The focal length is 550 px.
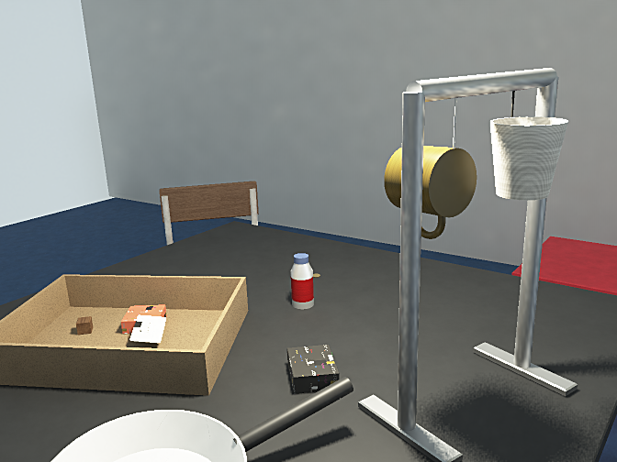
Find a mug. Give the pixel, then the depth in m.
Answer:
(438,183), 0.681 m

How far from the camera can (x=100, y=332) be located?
1.048 m

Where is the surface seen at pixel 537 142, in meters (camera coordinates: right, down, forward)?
(0.265, -0.103, 0.665)

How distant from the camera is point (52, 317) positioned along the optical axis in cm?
109.7

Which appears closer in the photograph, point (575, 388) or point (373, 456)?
point (373, 456)

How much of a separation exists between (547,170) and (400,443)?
393 mm

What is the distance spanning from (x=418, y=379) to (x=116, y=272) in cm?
82.0

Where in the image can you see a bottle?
(302, 282)

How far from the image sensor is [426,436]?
2.402 feet

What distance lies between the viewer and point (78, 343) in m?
1.008

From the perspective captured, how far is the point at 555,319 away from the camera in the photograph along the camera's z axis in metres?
1.065

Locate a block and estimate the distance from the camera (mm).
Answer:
(84, 325), 1036 mm

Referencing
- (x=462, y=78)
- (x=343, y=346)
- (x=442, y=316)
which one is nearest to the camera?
(x=462, y=78)

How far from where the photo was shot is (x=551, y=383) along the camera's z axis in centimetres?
84.6

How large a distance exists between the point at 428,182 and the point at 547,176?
0.146 metres

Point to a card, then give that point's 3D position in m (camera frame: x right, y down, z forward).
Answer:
(148,329), at (-0.295, 0.182, 0.997)

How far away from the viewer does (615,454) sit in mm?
1973

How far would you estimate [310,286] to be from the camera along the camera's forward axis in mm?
1125

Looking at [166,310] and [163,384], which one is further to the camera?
[166,310]

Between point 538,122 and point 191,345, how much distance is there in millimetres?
667

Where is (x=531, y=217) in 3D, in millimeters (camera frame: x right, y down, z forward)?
(317, -19, 817)
